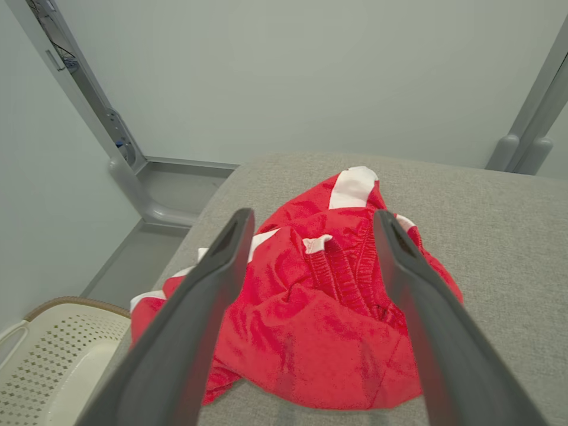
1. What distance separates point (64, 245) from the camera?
568 mm or so.
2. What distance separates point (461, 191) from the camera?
313 mm or so.
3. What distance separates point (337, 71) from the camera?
568 mm or so.
